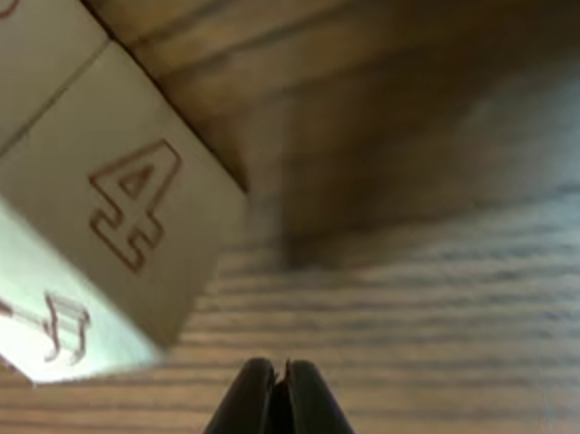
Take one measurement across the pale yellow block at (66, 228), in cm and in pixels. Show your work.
True size ≈ 3.0 cm
Opposite edges: (6, 154), (163, 349)
Apparent size = √((163 − 6)² + (349 − 154)²) = 250 px
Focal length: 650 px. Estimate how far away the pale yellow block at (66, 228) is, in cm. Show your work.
Depth = focal length × true size / apparent size = 650 × 3.0 / 250 = 7.8 cm
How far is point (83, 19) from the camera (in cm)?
8.2
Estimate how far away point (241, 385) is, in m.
0.08
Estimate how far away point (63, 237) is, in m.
0.07
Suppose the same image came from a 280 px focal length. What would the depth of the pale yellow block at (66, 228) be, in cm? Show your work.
Depth = focal length × true size / apparent size = 280 × 3.0 / 250 = 3.4 cm
